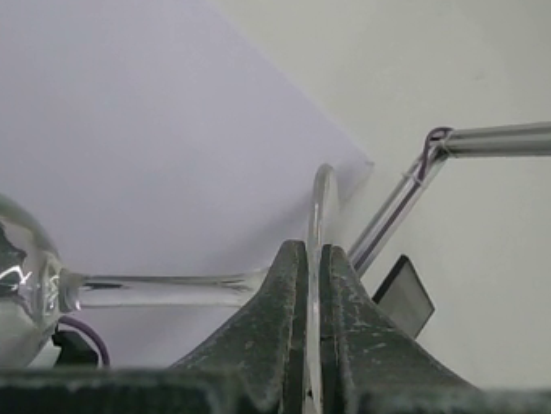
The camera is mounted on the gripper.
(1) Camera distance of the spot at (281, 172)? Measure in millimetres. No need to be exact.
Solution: I'd estimate 953 mm.
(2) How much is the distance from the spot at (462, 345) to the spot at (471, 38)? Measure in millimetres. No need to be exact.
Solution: About 536 mm.
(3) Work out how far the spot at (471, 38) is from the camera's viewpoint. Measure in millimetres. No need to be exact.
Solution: That's 1063 mm.
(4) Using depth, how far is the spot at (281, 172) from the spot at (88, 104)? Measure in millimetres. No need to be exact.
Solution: roughly 290 mm
